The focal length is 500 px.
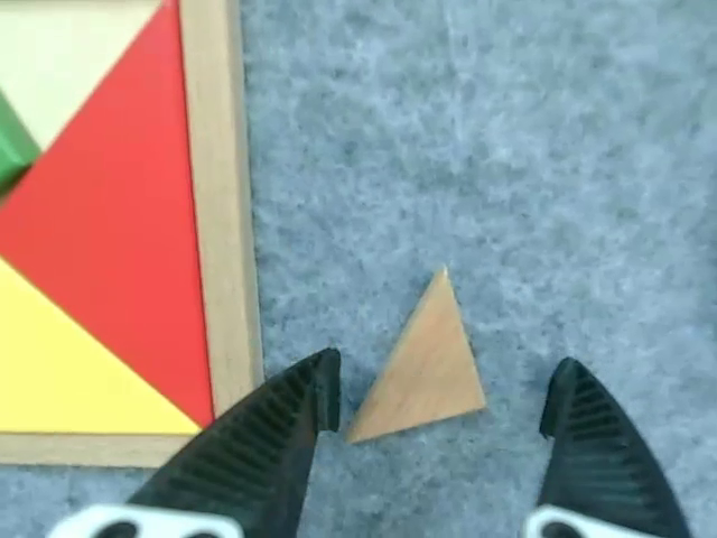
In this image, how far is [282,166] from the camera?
113 millimetres

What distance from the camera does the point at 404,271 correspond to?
11.7 cm

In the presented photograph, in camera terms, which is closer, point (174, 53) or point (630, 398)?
point (174, 53)

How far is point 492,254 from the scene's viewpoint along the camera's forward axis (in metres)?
0.115

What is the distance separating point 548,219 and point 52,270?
110 mm

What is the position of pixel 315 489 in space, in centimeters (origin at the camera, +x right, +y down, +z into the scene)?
(-1.5, 5.7, 13.2)

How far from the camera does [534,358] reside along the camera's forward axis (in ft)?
0.393

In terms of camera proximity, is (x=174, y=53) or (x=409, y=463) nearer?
(x=174, y=53)

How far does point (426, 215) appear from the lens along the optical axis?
0.113 metres

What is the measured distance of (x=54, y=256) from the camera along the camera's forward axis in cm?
11.1

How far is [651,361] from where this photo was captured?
11.8 centimetres

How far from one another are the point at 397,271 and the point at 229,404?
0.050 m

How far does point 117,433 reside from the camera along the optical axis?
12.2cm

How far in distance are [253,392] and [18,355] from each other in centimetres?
6.1

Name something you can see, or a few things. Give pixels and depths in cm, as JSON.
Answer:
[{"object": "tan triangle", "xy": [424, 370], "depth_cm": 11.7}]

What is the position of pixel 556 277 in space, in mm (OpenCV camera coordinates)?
(42, 2, 115)

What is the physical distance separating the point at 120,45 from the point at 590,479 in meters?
0.123
